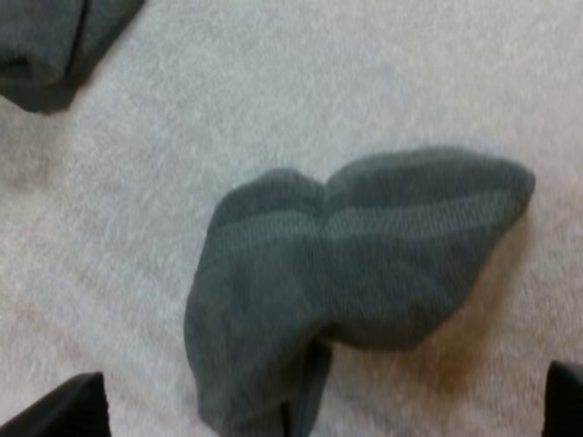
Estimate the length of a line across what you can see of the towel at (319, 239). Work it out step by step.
True span ≈ 15.5 cm
Edge pixels: (266, 174), (410, 348)
Span in the image = √((410 - 266)² + (348 - 174)²) = 226 px
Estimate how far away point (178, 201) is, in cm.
40.7
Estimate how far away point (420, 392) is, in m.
0.367
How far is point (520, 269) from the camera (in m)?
0.375
